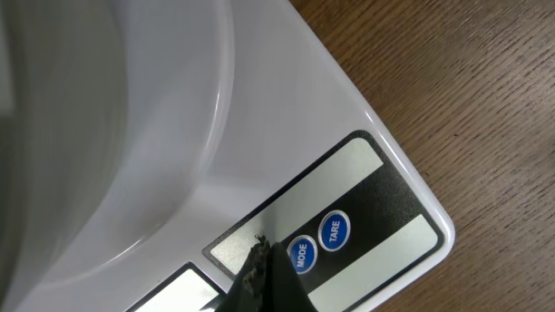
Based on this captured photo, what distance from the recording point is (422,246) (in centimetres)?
10.6

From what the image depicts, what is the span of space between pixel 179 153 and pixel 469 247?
0.397 ft

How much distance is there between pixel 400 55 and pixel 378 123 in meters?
0.034

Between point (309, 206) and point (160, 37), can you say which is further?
point (309, 206)

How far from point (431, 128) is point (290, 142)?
2.34 inches

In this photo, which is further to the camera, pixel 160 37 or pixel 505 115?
pixel 505 115

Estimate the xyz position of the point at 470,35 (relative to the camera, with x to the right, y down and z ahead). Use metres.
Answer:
(0.071, -0.044, 0.108)

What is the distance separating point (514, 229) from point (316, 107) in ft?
0.330

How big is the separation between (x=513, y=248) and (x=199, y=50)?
14.3 cm

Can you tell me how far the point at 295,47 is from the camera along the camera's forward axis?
0.294 feet

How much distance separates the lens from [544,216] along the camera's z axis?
0.392ft

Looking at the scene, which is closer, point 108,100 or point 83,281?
point 108,100

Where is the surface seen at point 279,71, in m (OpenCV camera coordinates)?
(0.001, -0.026, 0.090)

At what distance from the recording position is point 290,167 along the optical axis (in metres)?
0.096

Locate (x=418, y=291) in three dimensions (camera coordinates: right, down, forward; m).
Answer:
(0.061, 0.058, 0.126)

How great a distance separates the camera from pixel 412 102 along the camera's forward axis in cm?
11.3

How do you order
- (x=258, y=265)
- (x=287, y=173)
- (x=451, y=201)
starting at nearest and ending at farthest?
(x=258, y=265) → (x=287, y=173) → (x=451, y=201)

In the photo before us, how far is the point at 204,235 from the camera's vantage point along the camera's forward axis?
0.328 ft

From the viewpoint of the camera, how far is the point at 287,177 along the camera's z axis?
96 mm

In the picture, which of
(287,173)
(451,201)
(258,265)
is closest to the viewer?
(258,265)

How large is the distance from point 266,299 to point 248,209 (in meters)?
0.040

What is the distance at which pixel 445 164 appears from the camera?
11.7 cm

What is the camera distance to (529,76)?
110mm
